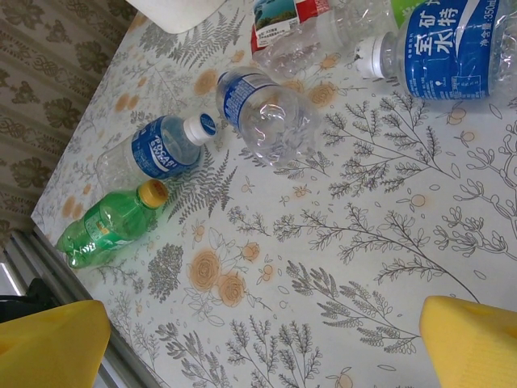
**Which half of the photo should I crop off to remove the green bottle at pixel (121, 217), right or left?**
left

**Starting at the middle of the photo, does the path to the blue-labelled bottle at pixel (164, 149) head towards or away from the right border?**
away from

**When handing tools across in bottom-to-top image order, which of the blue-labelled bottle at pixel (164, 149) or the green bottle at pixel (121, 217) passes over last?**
the blue-labelled bottle

